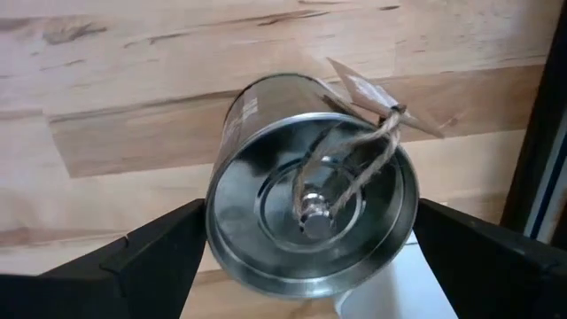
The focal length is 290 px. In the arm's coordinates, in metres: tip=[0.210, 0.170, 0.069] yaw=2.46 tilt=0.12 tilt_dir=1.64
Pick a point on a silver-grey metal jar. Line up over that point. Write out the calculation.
Silver-grey metal jar: at (292, 265)
Where the gripper would land: (316, 209)
Error right in the image ≈ -0.010 m
Error up in the image ≈ -0.017 m
Image right, in the arm's axes = (cos(yaw), sin(yaw)) = (cos(2.46), sin(2.46)) = (-0.777, 0.630)
Image up, in the arm's axes = (-sin(yaw), cos(yaw)) = (-0.630, -0.777)
Move = error right × image right + error up × image up = -0.010 × (-0.777, 0.630) + (-0.017) × (-0.630, -0.777) = (0.018, 0.007) m
Target = tip + move = (0.210, 0.170) + (0.018, 0.007) = (0.228, 0.177) m
Length of the move = √(0.018² + 0.007²) = 0.019 m
Lined up before the move (within 0.02 m)? 0.019 < 0.02, so yes
